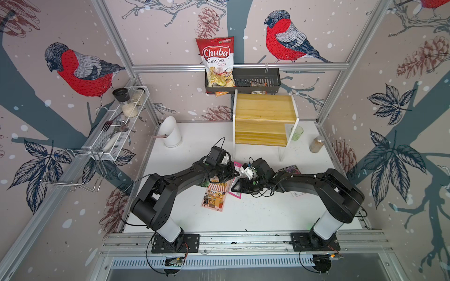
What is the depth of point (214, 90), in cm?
90.0
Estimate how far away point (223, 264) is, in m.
0.706
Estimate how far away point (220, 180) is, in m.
0.817
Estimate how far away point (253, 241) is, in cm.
76.2
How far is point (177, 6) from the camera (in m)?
0.768
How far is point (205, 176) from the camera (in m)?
0.644
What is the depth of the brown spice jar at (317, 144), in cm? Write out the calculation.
Actual size: about 11.8 cm
Opposite edges: (310, 151), (324, 137)
Apparent size = sqrt((324 - 310)^2 + (151 - 137)^2) = 20 px
Focal length: about 170 px
Distance = focal length * actual size / apparent size = 170 * 11.8 / 20 = 100.3 cm
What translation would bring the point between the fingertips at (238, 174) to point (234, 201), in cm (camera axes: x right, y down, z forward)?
-2.2, 13.3, -0.7
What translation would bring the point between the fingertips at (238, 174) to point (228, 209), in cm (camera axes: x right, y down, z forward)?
-5.5, 16.7, -3.3
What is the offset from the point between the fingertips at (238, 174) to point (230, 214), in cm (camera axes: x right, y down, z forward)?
-4.5, 18.4, -4.7
